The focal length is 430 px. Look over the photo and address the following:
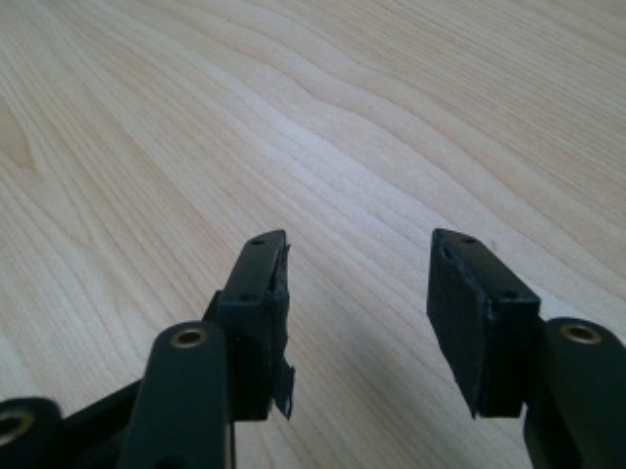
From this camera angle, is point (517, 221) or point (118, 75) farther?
point (118, 75)

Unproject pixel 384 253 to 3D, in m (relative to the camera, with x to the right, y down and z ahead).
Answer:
(0.025, 0.006, 0.147)

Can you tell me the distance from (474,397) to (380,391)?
0.186 feet

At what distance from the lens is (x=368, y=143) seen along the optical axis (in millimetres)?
169

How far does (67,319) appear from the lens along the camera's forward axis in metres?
0.15

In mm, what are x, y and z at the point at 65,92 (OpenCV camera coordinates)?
(-113, -65, 196)

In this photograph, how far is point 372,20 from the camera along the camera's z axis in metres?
0.20

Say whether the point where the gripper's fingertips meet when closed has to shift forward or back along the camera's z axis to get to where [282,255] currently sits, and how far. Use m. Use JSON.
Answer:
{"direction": "back", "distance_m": 0.018}

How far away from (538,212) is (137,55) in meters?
0.19

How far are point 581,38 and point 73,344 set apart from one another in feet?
0.79

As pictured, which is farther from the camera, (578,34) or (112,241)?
(578,34)

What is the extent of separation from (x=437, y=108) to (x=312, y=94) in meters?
0.05

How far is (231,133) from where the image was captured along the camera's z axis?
17.7 centimetres

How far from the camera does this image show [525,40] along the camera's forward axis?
0.19 metres

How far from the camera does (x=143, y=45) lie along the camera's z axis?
0.21m

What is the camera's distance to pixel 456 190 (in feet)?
0.51

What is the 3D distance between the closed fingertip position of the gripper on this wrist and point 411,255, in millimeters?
41

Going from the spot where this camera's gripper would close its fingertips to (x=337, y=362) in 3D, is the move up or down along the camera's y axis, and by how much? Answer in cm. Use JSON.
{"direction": "down", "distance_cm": 3.3}

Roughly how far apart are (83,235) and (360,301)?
106mm

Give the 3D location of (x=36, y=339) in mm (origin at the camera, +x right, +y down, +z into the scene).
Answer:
(-92, 35, 143)

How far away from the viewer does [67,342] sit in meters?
0.14

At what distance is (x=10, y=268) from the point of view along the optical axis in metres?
0.16

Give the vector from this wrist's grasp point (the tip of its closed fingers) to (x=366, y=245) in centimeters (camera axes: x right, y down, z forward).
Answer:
(0.7, -0.3, 3.7)

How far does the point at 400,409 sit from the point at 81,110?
7.06 inches

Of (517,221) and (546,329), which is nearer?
(546,329)

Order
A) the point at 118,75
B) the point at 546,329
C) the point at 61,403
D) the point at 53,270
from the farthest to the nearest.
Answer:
the point at 118,75
the point at 53,270
the point at 61,403
the point at 546,329

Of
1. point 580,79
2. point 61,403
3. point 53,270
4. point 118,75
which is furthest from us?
point 118,75
